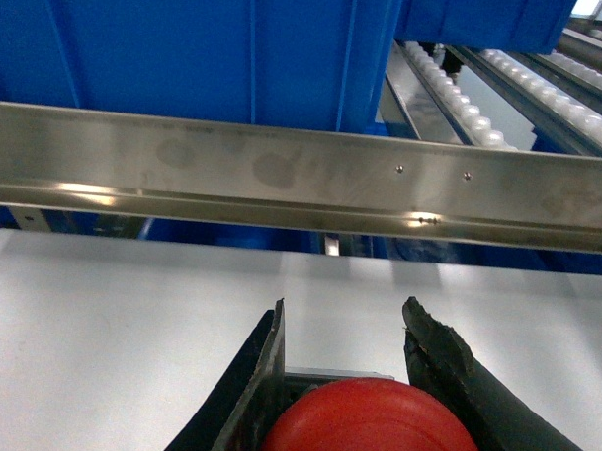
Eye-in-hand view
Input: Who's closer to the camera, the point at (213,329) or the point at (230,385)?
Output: The point at (230,385).
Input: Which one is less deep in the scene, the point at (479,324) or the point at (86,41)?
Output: The point at (86,41).
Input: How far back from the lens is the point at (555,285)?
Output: 45.3 cm.
